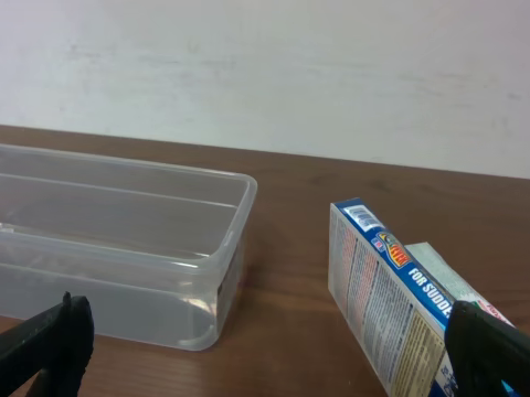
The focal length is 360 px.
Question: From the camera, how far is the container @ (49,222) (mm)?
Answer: Around 385 millimetres.

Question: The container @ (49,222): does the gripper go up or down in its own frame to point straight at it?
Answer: Down.

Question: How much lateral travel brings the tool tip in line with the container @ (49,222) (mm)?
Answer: 239 millimetres left.

